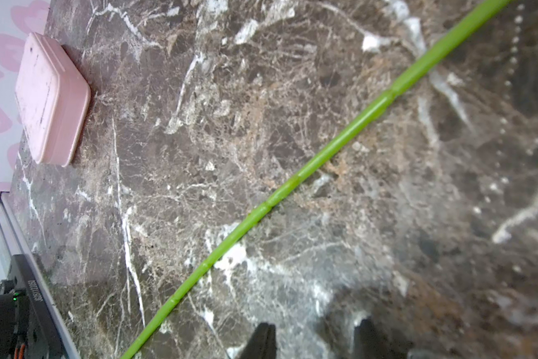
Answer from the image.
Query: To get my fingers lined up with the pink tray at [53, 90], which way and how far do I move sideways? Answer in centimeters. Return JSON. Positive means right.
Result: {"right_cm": -24.2}
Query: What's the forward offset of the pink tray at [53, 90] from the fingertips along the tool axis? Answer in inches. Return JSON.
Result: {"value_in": 7.9}
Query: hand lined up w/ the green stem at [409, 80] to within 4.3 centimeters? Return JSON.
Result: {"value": false}
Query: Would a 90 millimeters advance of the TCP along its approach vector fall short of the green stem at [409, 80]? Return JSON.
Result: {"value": false}
